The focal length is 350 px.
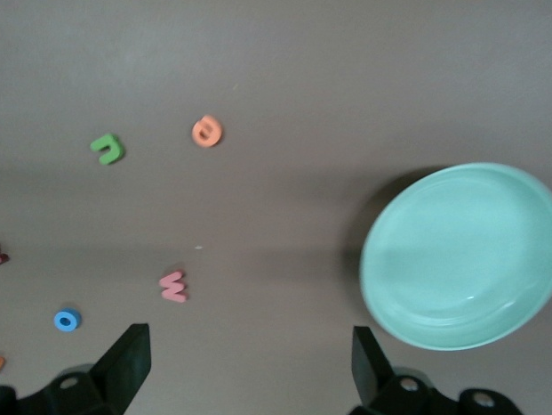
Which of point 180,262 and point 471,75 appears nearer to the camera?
point 471,75

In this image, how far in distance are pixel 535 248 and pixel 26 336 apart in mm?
558

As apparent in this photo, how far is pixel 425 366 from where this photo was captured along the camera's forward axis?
1.301 feet

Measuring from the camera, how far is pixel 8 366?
0.399 m

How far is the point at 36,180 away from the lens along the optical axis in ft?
1.115

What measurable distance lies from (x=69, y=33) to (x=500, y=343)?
0.545 meters

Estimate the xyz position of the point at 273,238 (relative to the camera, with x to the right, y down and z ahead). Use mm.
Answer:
(-3, 32, 355)

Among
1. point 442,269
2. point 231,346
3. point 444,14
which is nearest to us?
point 444,14

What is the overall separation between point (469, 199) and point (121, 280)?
0.369 meters

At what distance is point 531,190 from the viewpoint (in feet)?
1.044

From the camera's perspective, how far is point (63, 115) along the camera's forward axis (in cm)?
32.3

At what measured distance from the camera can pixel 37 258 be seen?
0.362 meters

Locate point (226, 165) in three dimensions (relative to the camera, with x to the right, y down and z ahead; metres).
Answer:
(-0.048, -0.041, 0.335)

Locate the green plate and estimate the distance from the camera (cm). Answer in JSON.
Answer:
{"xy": [462, 256], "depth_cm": 35.5}

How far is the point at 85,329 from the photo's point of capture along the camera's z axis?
1.264ft

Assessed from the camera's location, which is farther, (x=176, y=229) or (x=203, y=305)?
(x=203, y=305)

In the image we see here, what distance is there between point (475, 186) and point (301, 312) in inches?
8.59

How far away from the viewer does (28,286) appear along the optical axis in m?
0.371
